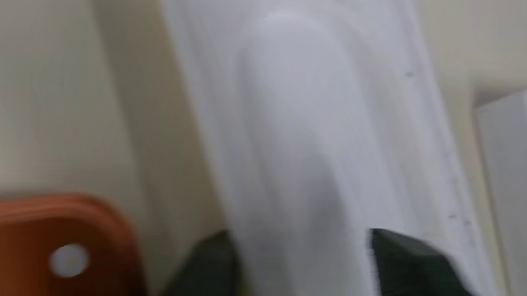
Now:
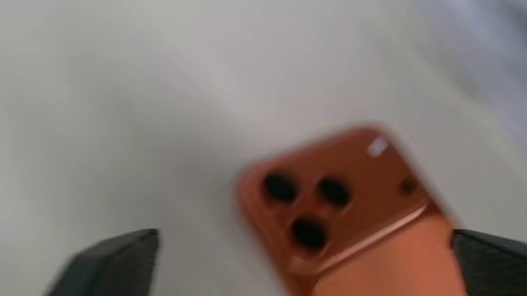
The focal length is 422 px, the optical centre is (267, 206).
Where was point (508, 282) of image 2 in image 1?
on the gripper
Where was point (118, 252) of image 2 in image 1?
on the gripper
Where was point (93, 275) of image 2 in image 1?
on the gripper
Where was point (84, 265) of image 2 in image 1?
on the gripper
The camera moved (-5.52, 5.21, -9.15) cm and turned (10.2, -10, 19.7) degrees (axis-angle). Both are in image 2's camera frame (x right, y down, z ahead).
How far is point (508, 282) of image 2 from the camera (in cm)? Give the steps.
Same point in image 1: it moves with the camera, so can't triangulate
Depth by eye ≈ 7.8 cm
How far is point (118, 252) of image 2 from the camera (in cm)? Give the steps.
Same point in image 1: it moves with the camera, so can't triangulate
Depth by eye ≈ 7.8 cm
